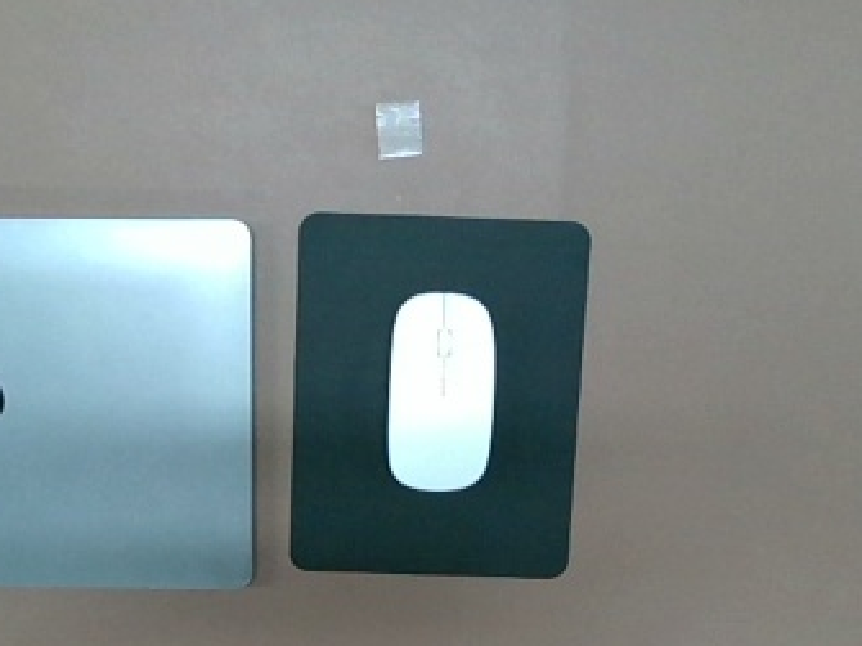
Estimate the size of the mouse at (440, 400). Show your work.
Real span ~ 11.5 cm
Edges: (435, 491), (447, 290)
Span in the image = sqrt((447 - 435)**2 + (491 - 290)**2) = 201 px
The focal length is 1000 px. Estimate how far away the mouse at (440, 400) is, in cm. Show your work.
Distance from the camera = focal length * real span / span in the image = 1000 * 11.5 / 201 = 57.2 cm
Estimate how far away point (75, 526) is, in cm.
56.8
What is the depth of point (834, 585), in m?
0.590
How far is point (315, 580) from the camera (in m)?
0.586
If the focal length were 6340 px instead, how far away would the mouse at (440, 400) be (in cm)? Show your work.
Distance from the camera = focal length * real span / span in the image = 6340 * 11.5 / 201 = 362.7 cm
